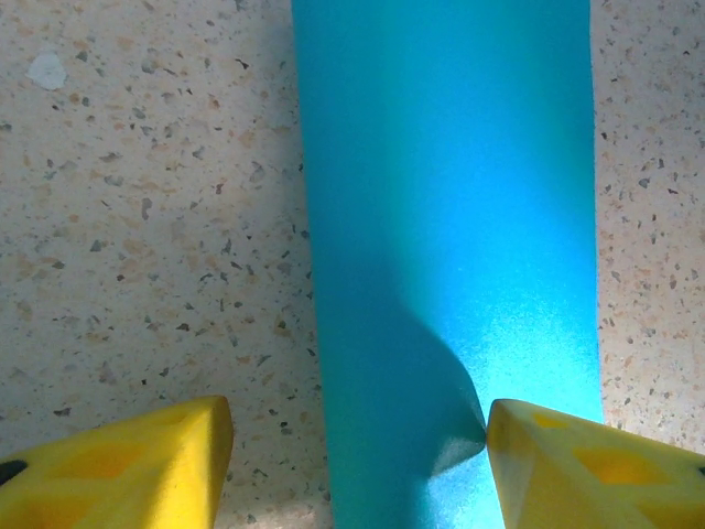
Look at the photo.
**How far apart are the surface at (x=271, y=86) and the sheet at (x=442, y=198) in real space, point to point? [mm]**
54mm

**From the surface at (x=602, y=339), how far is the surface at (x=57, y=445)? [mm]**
141mm

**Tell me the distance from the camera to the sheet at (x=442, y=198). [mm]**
90mm

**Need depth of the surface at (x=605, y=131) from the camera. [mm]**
135mm

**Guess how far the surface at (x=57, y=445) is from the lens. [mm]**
70mm

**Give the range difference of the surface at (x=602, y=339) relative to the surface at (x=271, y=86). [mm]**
24mm

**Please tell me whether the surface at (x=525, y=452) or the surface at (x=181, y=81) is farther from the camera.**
the surface at (x=181, y=81)

